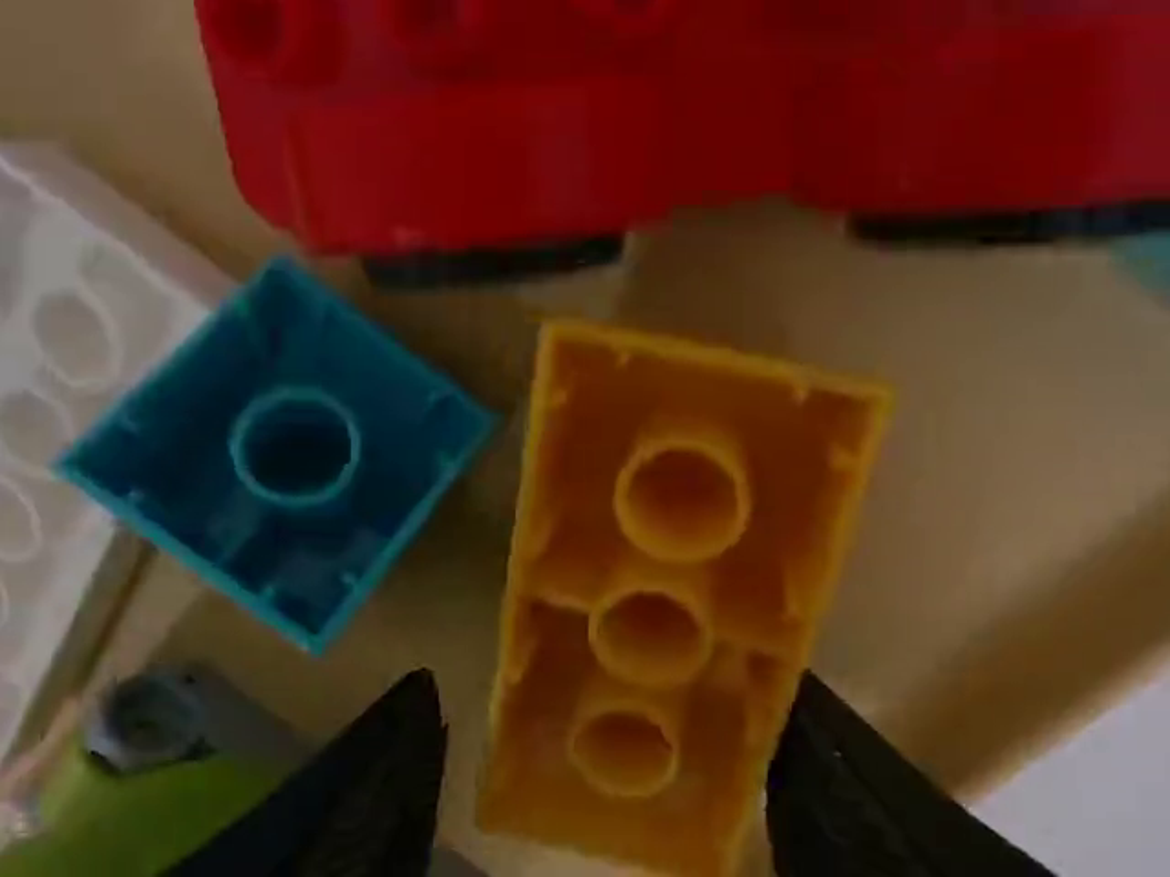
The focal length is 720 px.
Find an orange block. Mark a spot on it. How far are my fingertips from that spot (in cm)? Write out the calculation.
Where the fingertips would meet: at (604, 704), depth: about 9.5 cm
Orange block: at (649, 633), depth: about 7.8 cm
Forward = object depth - fingertip depth = 7.8 - 9.5 = -1.7 cm
Right of the fingertips: about 0.5 cm
Down from the fingertips: about -1.4 cm
Distance = sqrt(forward^2 + right^2 + down^2) = sqrt((-1.7)^2 + 0.5^2 + (-1.4)^2) = 2.3 cm
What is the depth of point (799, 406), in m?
0.070
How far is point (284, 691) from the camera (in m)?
0.119
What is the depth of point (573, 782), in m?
0.087
